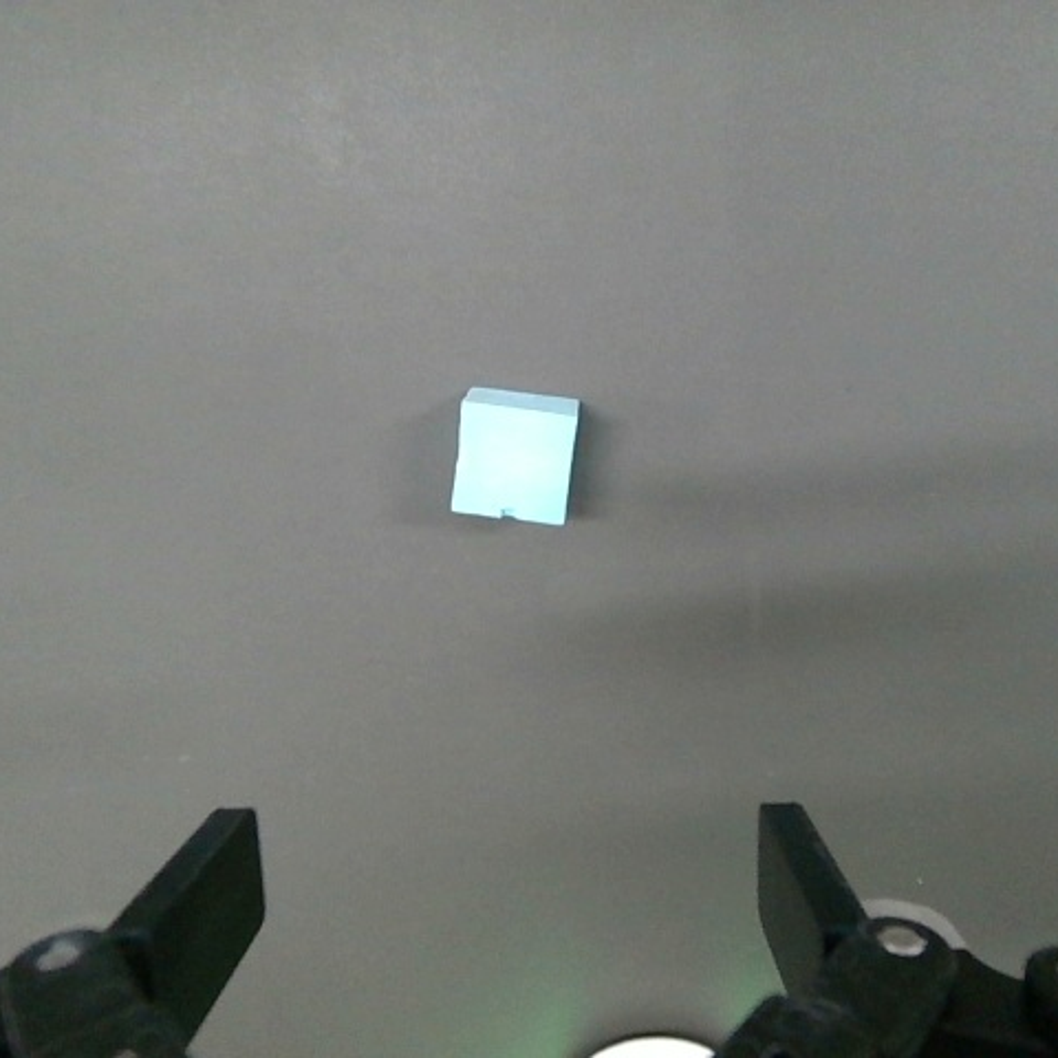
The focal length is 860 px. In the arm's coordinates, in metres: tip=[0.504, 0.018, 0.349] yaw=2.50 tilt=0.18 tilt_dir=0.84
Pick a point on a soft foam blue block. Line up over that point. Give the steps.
Soft foam blue block: at (519, 435)
Where the gripper would land: (555, 510)
Error right in the image ≈ -0.019 m
Error up in the image ≈ 0.040 m
Image right, in the arm's axes = (cos(yaw), sin(yaw)) = (cos(2.50), sin(2.50)) = (-0.801, 0.598)
Image up, in the arm's axes = (-sin(yaw), cos(yaw)) = (-0.598, -0.801)
Move = error right · image right + error up · image up = -0.019 · (-0.801, 0.598) + 0.040 · (-0.598, -0.801) = (-0.009, -0.043) m
Target = tip + move = (0.504, 0.018) + (-0.009, -0.043) = (0.495, -0.025) m
Length of the move = √((-0.009)² + (-0.043)²) = 0.044 m
Lined up already (within 0.02 m)? 0.044 ≥ 0.02, so no
